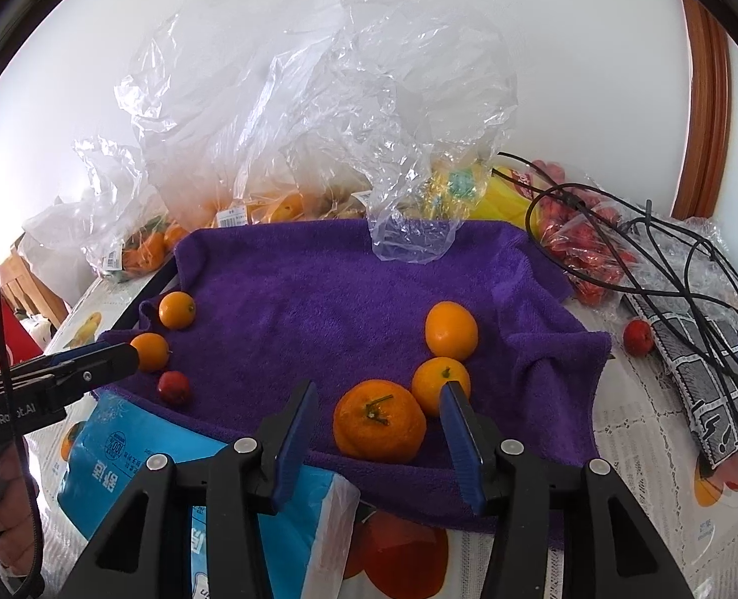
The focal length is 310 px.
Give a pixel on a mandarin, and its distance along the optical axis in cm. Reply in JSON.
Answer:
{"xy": [379, 422], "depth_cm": 12.2}

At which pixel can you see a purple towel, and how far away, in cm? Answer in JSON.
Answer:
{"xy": [323, 289], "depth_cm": 24.9}

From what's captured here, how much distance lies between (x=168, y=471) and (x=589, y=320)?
25.9 cm

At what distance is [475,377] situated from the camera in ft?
0.556

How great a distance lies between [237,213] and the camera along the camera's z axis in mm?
302

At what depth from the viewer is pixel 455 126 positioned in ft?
0.559

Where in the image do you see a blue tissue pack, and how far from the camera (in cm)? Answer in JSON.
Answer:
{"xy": [150, 432], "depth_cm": 10.3}

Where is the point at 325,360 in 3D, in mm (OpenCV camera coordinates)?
(-29, 39, 195)

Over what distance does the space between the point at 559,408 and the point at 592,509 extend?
8.1 cm

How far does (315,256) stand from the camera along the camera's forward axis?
286mm

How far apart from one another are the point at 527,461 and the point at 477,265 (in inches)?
7.56

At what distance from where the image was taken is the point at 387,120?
0.156 m

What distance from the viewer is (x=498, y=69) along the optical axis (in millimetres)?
118

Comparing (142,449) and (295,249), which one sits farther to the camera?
(295,249)

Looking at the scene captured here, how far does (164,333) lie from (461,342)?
0.797 ft

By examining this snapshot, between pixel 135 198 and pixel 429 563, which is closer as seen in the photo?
pixel 429 563

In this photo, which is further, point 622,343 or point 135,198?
point 135,198

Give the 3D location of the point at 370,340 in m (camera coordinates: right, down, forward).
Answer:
(0.001, 0.027, 0.203)

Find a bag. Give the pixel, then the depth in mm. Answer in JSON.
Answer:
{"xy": [578, 249], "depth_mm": 209}

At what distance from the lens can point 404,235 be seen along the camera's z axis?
0.686ft

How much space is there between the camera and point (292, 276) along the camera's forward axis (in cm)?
26.8
